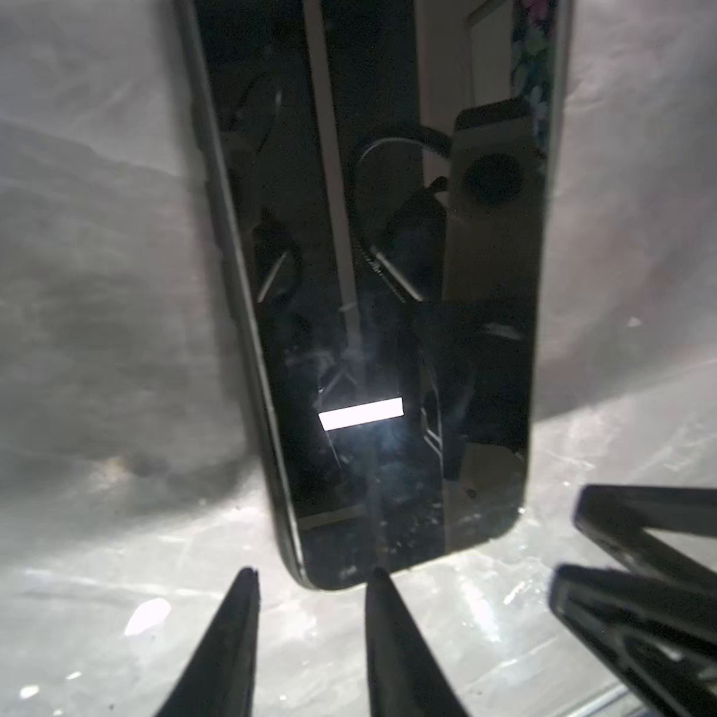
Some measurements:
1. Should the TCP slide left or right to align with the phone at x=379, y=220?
Right
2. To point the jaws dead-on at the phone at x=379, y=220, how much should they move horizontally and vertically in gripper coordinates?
Right 0.016m and up 0.074m
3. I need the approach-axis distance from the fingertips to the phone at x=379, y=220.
0.034m
